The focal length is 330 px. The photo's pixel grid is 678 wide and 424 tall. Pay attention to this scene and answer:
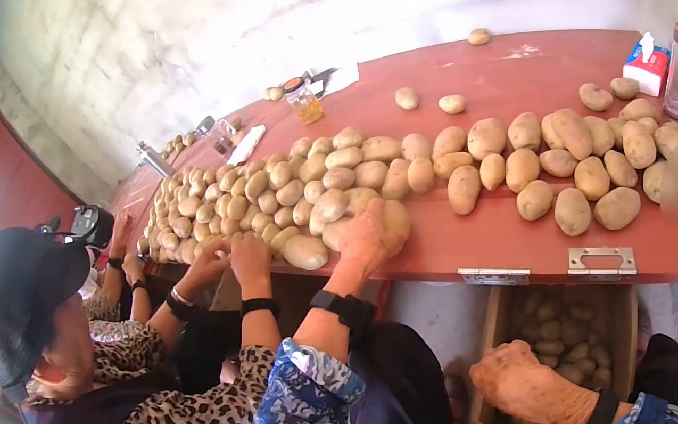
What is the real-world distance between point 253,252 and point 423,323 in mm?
503

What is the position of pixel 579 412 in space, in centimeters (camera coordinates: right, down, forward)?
(19.7, 17.5, 18.6)

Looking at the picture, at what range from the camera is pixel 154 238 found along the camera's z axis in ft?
2.981

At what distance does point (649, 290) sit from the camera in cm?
51.2

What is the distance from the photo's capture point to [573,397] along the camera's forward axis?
199mm

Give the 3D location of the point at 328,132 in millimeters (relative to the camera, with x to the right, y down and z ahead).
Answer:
(-36, -219, 895)

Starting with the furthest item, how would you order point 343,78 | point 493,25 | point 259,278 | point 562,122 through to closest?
point 343,78 → point 493,25 → point 259,278 → point 562,122

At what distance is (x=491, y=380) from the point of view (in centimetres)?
28.1

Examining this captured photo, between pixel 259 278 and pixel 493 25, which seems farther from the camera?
pixel 493 25

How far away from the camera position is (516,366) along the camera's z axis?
261 mm

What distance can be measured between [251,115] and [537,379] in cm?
127.9

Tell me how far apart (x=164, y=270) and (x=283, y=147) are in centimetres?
97.5

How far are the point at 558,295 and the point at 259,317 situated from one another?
668 mm

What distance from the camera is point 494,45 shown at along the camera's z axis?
76.5cm

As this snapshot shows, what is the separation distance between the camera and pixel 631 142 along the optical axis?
1.057ft

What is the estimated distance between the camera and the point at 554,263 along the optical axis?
361 mm

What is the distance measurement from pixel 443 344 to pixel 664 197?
2.061 ft

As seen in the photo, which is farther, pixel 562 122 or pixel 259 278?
pixel 259 278

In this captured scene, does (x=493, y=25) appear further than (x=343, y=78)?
No

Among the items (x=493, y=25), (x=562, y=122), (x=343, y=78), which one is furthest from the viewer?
(x=343, y=78)

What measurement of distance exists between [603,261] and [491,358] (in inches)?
8.25

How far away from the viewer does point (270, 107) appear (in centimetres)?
117.4

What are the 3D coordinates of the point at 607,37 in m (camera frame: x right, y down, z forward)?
(0.678, -0.524, 0.578)
